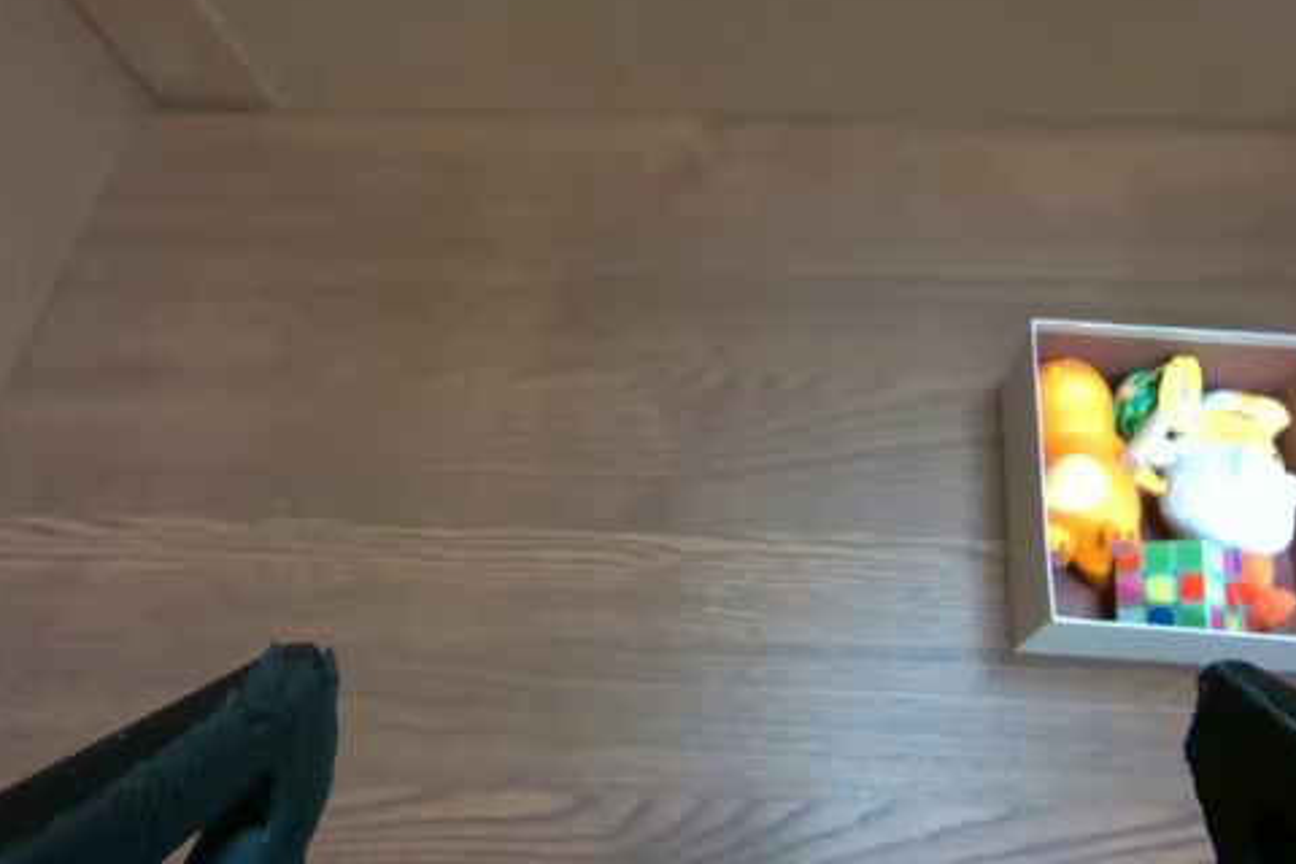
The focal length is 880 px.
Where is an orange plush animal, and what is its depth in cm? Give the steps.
Position in the image: (1086, 490)
Edges: (1085, 366), (1097, 585)
Size in the image = √((1097 − 1085)² + (585 − 366)²) = 219 px
Actual size ≈ 13.9 cm
Depth = focal length × actual size / size in the image = 880 × 13.9 / 219 = 55.9 cm
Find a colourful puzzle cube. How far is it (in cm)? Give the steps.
Position in the image: (1178, 576)
Edges: (1116, 585), (1237, 585)
Size in the image = 1237 − 1116 = 121 px
Actual size ≈ 6.7 cm
Depth = focal length × actual size / size in the image = 880 × 6.7 / 121 = 48.7 cm
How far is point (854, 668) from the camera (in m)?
0.549
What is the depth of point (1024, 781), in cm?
51.8
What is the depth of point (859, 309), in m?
0.671
